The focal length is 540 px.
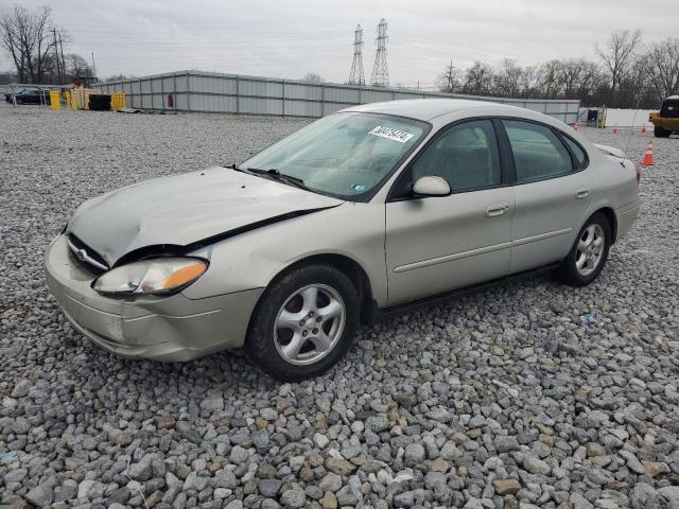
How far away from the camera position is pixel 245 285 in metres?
2.67

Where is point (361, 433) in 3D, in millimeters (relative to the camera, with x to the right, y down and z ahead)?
(108, 891, 2682)

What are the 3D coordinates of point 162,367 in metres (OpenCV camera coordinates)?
(-1.03, 0.66, 3.15)

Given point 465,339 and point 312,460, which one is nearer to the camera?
point 312,460

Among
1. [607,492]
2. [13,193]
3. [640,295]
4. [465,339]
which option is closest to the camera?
[607,492]

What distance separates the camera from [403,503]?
7.32 ft

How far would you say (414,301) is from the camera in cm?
346

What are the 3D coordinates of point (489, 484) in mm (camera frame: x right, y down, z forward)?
(661, 1011, 2369)

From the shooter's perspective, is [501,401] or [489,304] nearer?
[501,401]

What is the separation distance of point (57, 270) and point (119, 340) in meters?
0.71

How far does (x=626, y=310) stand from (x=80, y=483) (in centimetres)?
395

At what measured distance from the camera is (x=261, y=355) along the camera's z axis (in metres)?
2.85

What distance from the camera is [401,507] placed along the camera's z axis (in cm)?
222

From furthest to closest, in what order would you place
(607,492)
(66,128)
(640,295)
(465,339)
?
1. (66,128)
2. (640,295)
3. (465,339)
4. (607,492)

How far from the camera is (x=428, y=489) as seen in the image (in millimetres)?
2322

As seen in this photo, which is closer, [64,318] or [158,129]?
[64,318]

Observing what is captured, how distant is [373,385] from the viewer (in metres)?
3.09

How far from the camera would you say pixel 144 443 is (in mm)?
2535

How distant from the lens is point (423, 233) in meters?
3.32

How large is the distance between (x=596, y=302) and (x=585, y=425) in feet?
6.16

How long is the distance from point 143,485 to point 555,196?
337 cm

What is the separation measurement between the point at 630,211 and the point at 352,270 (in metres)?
3.13

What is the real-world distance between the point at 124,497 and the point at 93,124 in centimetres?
2029
